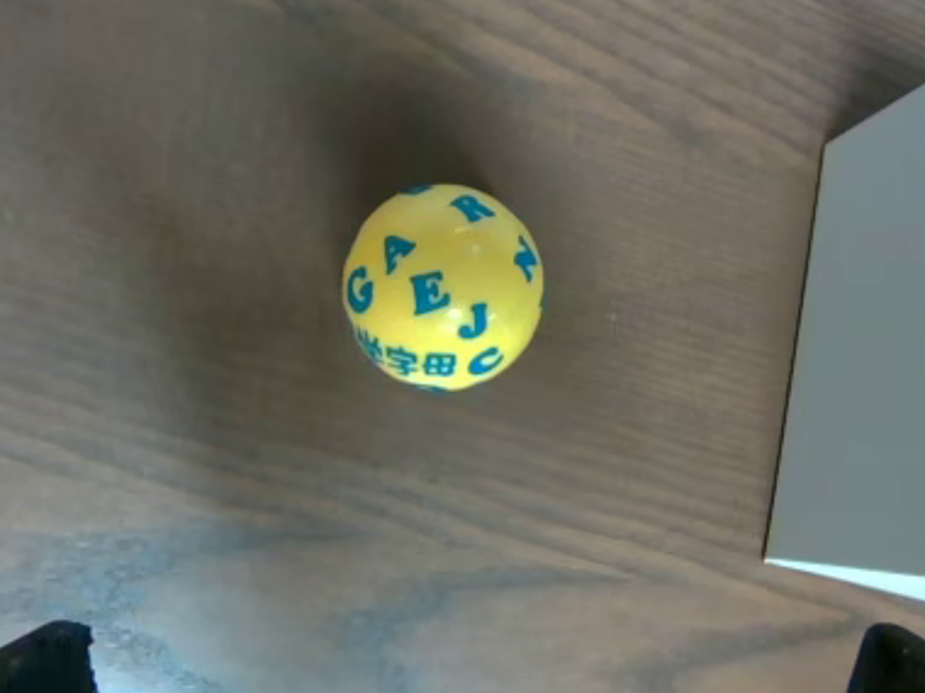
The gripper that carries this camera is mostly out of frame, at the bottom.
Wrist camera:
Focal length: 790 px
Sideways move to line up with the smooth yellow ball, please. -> 0.5 cm to the left
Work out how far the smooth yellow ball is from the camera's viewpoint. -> 23.0 cm
